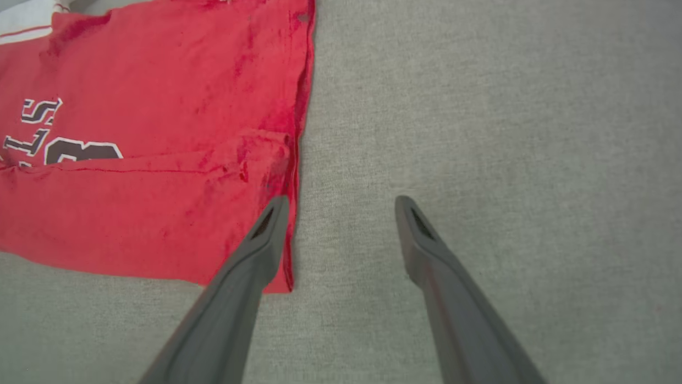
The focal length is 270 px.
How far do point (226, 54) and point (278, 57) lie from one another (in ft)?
0.143

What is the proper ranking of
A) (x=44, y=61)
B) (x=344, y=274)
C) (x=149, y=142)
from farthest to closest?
(x=44, y=61) > (x=149, y=142) > (x=344, y=274)

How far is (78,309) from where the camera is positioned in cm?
18.8

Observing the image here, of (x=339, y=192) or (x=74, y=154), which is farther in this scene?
(x=74, y=154)

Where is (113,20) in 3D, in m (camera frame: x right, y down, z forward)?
(-0.223, -0.168, 0.244)

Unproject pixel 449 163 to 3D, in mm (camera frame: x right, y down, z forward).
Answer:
(64, -17, 160)

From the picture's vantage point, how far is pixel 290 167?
0.171m

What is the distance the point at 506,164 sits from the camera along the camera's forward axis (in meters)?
0.156

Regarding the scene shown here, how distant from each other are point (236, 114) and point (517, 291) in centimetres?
20.5

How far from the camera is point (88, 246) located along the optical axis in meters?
0.188

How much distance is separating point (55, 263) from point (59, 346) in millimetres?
63

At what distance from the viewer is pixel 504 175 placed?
15.5cm

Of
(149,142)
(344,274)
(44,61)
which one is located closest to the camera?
(344,274)

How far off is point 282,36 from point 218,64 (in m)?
0.053

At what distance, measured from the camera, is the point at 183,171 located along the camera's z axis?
184 mm

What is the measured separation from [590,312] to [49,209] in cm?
37.4

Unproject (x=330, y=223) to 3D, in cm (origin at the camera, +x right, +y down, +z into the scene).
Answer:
(-0.6, 1.9, 16.5)

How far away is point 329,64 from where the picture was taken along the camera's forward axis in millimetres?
185

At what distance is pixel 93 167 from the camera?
0.652 feet

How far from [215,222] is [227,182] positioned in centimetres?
2.7

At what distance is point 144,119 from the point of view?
200 mm

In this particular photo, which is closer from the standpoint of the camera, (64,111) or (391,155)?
(391,155)

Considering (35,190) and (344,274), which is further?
(35,190)
